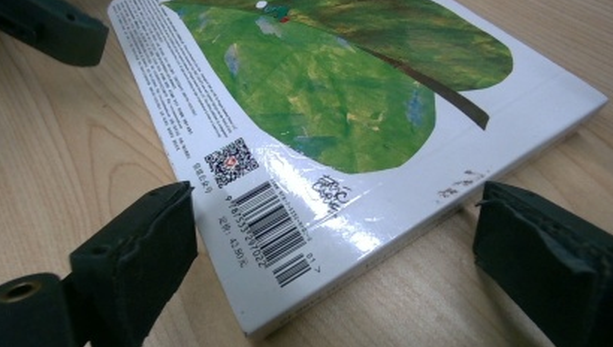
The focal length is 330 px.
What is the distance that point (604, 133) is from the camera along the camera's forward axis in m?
0.11

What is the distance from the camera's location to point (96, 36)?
124 mm

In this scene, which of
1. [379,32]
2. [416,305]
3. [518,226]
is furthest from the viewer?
[379,32]

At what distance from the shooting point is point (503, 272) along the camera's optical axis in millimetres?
75

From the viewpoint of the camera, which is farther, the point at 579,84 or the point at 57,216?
the point at 57,216

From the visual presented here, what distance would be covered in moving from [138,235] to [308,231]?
0.129 feet

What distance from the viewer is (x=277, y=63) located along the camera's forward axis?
11.5 cm

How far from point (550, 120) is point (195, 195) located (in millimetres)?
106

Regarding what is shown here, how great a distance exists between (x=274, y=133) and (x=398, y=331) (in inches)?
2.67

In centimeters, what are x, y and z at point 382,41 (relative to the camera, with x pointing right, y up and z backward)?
(2.7, 4.7, -11.5)

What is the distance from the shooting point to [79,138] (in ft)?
0.46

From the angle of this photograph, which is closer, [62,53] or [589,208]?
[589,208]

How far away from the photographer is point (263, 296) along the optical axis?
0.08m

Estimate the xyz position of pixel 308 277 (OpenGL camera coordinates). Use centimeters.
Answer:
(0.1, -2.5, -7.9)

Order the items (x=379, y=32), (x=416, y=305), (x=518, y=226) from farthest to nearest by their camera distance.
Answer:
(x=379, y=32), (x=416, y=305), (x=518, y=226)

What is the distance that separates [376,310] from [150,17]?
0.16 m

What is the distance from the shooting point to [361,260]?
80 millimetres

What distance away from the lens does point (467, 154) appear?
3.51 inches

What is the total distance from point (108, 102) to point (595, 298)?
17.6cm

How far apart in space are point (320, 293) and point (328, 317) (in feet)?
0.06

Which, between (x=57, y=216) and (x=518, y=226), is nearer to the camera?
(x=518, y=226)

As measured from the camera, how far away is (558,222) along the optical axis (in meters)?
0.06

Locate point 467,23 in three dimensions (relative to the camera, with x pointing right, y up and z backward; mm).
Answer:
(59, 55, -118)
